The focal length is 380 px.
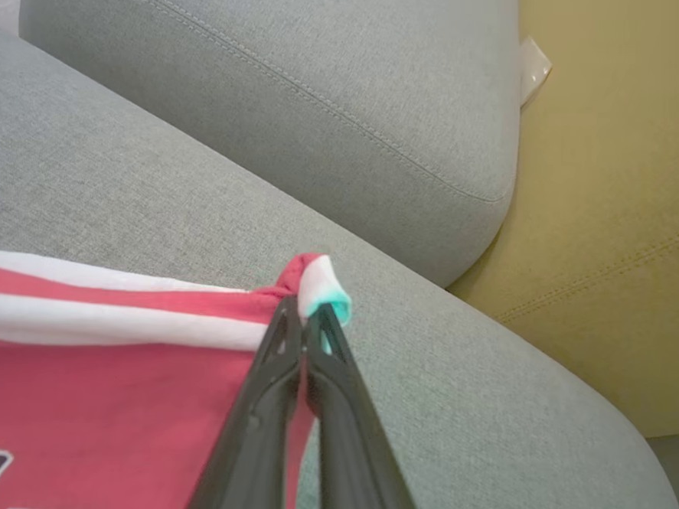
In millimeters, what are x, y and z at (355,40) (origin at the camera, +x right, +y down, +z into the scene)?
(15, -214, 392)

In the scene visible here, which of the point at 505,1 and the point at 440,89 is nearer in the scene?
the point at 440,89

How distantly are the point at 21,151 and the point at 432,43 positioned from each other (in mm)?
449

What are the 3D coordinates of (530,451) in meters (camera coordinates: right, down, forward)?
(0.104, 0.107, 0.209)

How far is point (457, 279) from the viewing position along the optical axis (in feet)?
1.570

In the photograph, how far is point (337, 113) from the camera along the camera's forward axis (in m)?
0.358

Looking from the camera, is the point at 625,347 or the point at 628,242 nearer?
the point at 628,242

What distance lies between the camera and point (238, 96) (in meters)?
0.350

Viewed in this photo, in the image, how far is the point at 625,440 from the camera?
0.272 metres

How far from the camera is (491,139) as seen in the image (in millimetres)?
450

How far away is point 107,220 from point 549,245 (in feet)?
1.316

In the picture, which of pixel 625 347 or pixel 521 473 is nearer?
pixel 521 473

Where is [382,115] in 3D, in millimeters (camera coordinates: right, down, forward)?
(40, -132, 372)

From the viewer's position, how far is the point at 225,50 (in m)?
0.337

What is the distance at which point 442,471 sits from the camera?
172mm

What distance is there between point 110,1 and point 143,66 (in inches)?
2.27

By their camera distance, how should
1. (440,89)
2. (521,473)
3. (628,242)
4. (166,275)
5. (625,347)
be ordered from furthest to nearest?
1. (440,89)
2. (625,347)
3. (628,242)
4. (521,473)
5. (166,275)

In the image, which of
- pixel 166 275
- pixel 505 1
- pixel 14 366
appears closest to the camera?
pixel 14 366

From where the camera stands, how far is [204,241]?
0.178m

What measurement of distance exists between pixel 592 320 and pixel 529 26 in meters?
0.684

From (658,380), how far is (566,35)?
52.8cm

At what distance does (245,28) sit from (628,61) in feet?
1.378

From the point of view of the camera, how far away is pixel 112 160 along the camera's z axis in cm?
17.9
